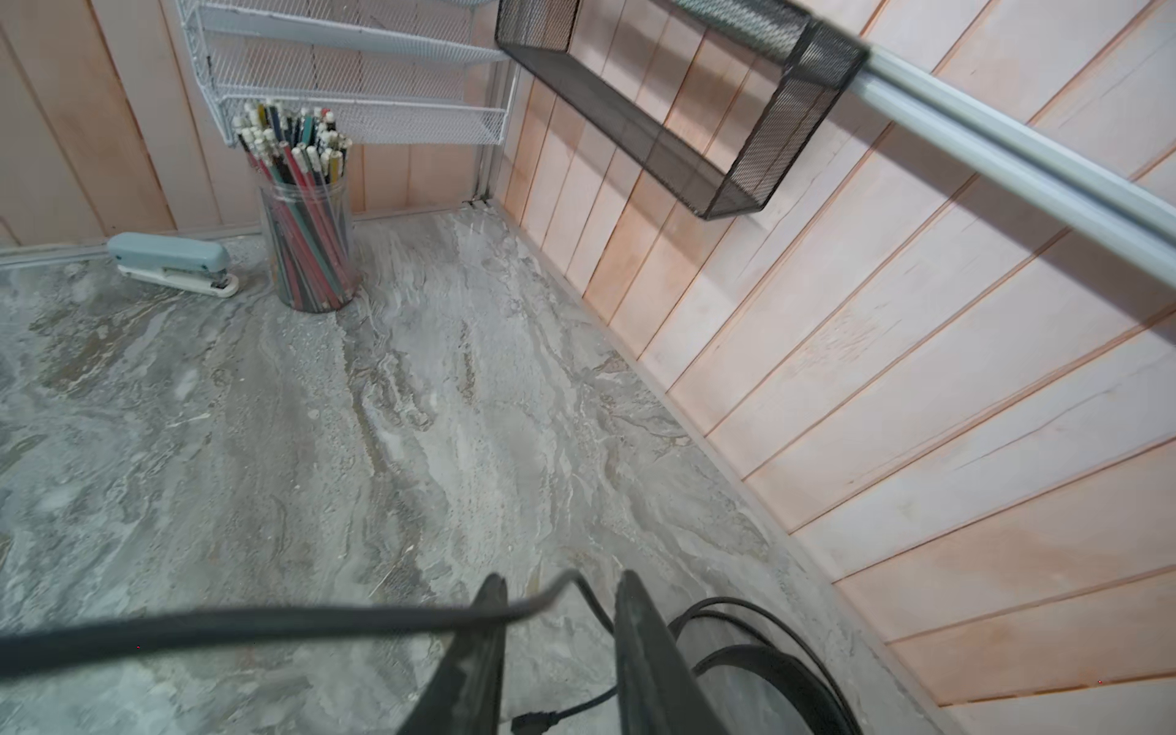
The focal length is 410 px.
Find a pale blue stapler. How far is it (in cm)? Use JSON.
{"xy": [169, 261], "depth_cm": 41.7}
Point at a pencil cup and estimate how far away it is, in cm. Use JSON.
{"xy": [304, 212], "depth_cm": 39.6}
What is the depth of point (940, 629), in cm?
42.5
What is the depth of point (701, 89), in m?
0.461
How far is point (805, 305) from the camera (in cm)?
44.1
